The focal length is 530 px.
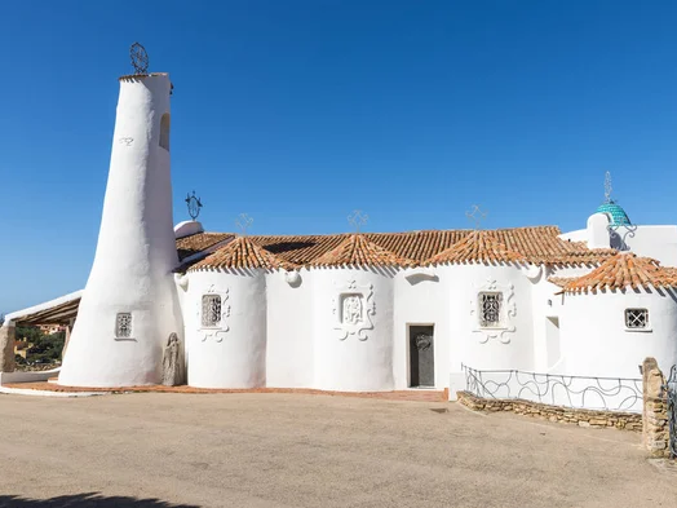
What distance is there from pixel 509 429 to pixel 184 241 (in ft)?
58.2

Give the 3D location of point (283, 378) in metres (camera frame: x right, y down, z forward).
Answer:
(-1.94, 4.38, 18.89)

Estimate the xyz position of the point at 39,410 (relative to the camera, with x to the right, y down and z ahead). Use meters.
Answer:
(-8.63, 4.51, 15.53)

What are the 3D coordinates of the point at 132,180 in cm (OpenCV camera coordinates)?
(-777, -277, 2026)

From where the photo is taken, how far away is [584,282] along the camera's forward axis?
1414cm

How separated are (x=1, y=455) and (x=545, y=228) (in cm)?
1914

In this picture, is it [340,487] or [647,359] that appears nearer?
[340,487]

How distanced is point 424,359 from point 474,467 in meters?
9.19

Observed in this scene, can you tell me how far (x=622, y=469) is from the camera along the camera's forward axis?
29.6ft

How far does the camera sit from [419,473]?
8879mm

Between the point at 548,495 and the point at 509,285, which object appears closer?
the point at 548,495

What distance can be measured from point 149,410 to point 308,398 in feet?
15.0

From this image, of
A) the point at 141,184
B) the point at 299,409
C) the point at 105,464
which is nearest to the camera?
the point at 105,464

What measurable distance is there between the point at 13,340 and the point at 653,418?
70.6 ft

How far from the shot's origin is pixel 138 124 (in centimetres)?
2049

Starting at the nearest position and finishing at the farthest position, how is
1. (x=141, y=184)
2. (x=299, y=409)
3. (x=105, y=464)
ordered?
(x=105, y=464) → (x=299, y=409) → (x=141, y=184)

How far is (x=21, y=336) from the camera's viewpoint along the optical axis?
2604 inches

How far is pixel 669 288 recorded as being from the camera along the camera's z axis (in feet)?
43.2

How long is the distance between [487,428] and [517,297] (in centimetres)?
600

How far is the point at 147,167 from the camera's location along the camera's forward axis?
67.2ft

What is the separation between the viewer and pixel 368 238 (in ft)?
73.3

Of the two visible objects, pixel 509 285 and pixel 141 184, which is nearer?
pixel 509 285

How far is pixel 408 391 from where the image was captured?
58.0 ft
